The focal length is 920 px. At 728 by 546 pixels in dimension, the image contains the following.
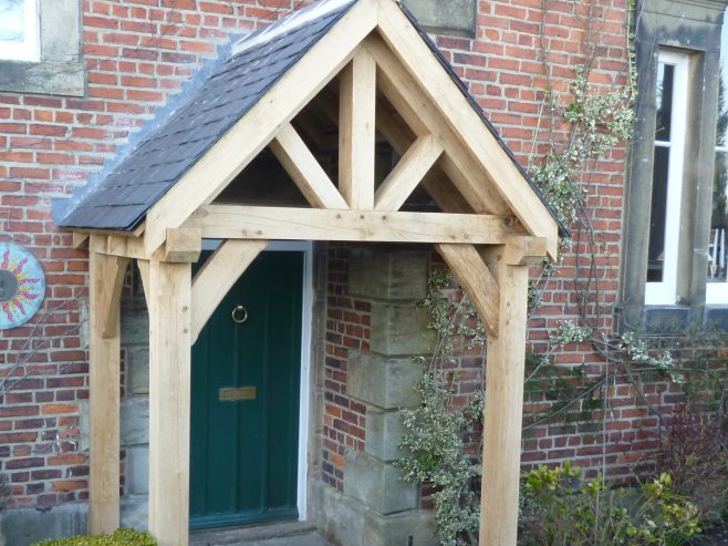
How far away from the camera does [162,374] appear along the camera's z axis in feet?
13.8

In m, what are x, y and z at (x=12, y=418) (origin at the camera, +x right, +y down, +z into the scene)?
(-2.27, 0.94, 5.84)

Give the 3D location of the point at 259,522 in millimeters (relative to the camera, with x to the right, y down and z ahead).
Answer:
(-789, 1878, 6830)

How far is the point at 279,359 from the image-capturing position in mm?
6874

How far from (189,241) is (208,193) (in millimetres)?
237

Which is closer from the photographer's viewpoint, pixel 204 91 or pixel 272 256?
pixel 204 91

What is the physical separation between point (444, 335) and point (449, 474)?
924mm

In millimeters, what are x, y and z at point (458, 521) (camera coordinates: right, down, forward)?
(629, 1648, 6057)

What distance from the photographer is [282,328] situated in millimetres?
6864

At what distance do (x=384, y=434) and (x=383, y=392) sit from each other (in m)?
0.28

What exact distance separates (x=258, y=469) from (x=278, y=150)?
3078mm

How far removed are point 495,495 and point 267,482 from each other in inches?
80.4

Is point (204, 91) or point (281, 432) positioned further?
point (281, 432)

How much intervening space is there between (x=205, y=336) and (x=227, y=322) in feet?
0.61

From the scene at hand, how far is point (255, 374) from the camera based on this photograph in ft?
22.2

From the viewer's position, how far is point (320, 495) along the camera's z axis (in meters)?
6.86

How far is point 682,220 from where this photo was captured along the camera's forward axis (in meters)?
7.28

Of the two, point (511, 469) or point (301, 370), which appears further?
point (301, 370)

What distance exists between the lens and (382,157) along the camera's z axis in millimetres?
6029

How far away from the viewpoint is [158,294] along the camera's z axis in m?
4.19

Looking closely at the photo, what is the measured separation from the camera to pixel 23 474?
5.88 m
